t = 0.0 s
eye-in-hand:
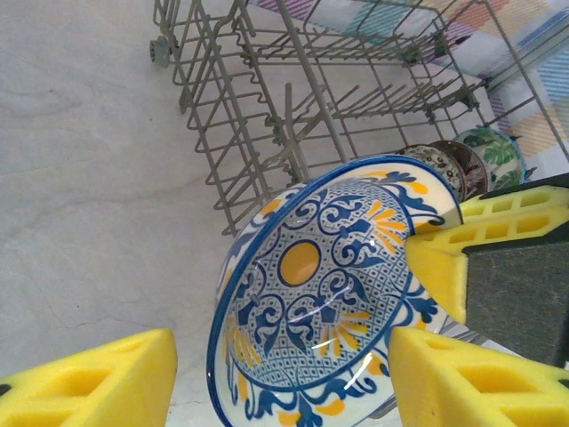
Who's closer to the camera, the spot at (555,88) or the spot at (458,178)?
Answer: spot at (458,178)
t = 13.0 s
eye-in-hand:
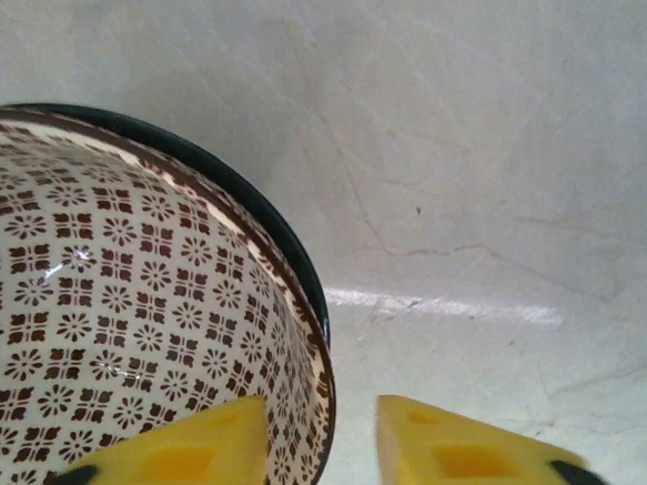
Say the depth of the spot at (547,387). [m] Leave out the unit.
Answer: 0.190
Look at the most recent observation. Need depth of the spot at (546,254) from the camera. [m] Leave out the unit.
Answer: 0.164
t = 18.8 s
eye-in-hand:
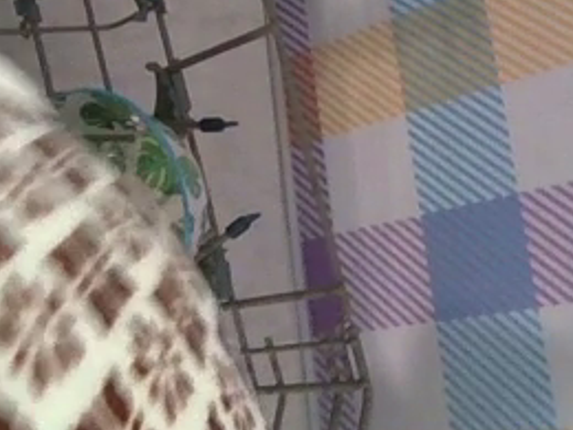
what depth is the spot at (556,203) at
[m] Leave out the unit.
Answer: 0.647
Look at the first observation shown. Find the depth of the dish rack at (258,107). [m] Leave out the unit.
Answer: 0.480
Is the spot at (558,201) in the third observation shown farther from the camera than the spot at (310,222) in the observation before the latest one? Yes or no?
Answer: yes
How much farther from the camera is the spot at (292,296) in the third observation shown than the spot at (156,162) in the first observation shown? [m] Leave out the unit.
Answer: 0.243
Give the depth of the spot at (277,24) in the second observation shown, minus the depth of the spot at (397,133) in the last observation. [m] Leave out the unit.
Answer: -0.606
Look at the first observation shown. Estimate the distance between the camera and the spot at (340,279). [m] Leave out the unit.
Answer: 0.180
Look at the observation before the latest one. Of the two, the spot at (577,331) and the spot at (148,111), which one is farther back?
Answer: spot at (577,331)
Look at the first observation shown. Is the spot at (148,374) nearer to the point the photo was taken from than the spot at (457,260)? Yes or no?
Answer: yes
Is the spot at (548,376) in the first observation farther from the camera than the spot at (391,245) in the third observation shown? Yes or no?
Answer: no
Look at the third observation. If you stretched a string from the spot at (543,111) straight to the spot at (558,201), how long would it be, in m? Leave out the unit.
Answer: 0.070
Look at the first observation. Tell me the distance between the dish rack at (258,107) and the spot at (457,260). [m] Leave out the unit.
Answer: 0.400
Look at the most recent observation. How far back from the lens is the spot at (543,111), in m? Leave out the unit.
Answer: 0.658
